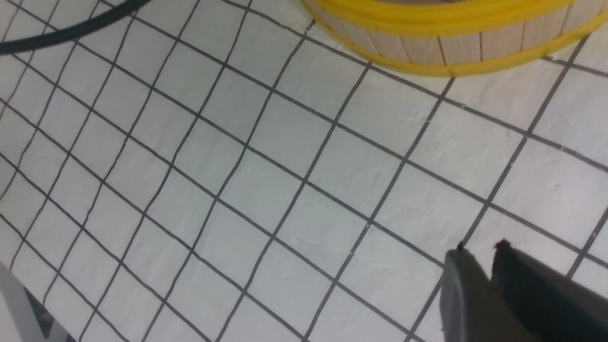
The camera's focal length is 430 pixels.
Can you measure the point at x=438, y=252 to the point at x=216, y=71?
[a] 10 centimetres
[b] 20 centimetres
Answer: b
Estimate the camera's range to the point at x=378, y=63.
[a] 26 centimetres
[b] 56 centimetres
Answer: a
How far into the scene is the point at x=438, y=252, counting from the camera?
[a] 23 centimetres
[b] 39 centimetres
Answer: a
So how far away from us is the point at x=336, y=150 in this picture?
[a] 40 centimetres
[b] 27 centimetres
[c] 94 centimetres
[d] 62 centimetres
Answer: b
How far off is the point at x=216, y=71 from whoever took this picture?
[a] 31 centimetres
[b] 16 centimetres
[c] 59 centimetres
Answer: a
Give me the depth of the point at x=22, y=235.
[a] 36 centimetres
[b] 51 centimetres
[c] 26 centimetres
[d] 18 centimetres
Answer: a
